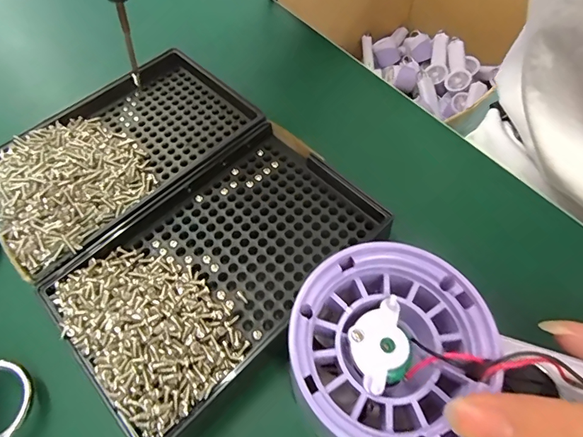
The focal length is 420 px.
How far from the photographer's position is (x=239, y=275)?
0.618 feet

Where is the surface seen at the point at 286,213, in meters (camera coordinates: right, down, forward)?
(-0.002, -0.003, 0.203)

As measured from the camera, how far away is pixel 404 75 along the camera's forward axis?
1038 millimetres

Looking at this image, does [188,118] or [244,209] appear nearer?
[244,209]

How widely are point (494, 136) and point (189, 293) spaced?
298 millimetres

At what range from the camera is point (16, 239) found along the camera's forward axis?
0.19 metres

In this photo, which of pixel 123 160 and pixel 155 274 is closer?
pixel 155 274

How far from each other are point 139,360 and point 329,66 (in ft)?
0.85

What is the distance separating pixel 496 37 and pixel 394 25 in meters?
0.31

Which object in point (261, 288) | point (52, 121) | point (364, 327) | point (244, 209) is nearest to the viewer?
point (364, 327)

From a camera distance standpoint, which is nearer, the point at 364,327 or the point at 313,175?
the point at 364,327

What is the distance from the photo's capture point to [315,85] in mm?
349

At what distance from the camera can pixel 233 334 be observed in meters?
0.17

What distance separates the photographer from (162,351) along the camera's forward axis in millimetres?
162

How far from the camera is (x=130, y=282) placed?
0.599ft

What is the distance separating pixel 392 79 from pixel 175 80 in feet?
2.88

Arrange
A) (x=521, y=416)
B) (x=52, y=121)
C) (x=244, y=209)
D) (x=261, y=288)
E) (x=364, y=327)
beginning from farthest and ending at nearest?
(x=52, y=121)
(x=244, y=209)
(x=261, y=288)
(x=364, y=327)
(x=521, y=416)

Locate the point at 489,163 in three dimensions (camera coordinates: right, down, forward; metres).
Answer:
(0.121, -0.034, 0.252)

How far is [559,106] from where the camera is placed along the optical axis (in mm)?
255

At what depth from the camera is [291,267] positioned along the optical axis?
18.9cm

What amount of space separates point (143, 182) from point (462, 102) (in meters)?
0.92

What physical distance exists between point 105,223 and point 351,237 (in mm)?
115

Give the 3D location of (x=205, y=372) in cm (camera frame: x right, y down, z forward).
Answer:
(-3.2, 5.7, 16.2)
